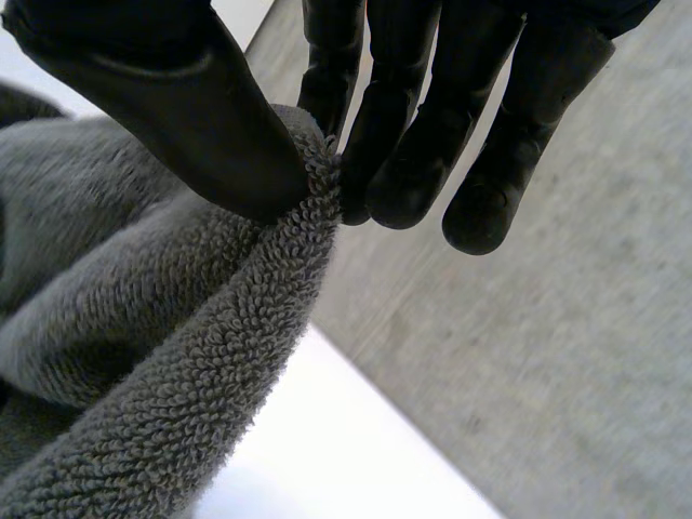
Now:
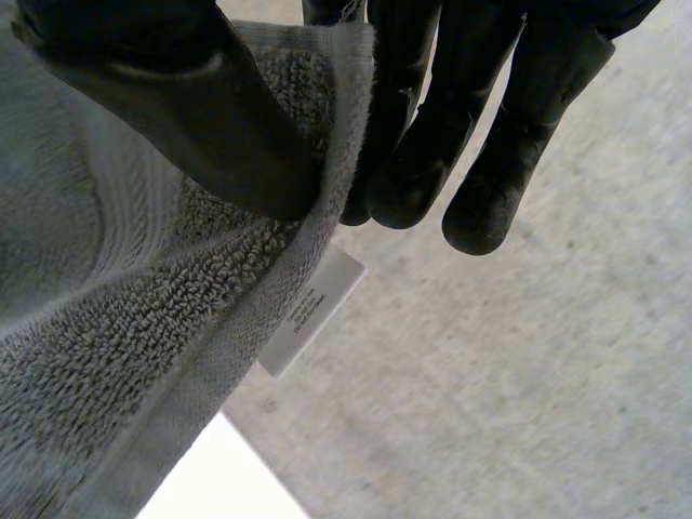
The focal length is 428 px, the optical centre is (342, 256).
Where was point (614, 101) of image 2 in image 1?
out of view
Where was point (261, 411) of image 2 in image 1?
[465, 430]
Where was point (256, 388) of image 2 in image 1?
[459, 404]
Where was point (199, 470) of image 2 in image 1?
[422, 503]
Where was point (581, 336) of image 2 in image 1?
out of view
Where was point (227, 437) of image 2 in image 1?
[434, 461]
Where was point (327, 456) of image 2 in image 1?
[556, 484]
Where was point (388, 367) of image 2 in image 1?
[627, 374]
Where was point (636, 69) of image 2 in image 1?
out of view
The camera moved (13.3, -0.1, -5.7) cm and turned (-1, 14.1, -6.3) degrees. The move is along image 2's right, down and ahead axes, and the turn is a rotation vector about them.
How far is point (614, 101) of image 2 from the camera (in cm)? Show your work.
In image 1: out of view, so can't triangulate
Estimated depth ≈ 64.1 cm
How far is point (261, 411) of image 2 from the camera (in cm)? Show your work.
In image 1: (465, 430)
Lens distortion: small
Without the rotation = (465, 430) rotated by (1, -14.1, 6.3) degrees = (338, 422)
Disparity in x = 338 - 261 = 77 px
Pixels from centre = 338 - 342 = -4 px
Depth = (focal length * move right - pixels from centre * move ahead) / disparity = (428 * 13.3 - (-4) * (-5.7)) / 77 = (5692.4 - 22.8) / 77 = 5669.6 / 77 = 73.6 cm
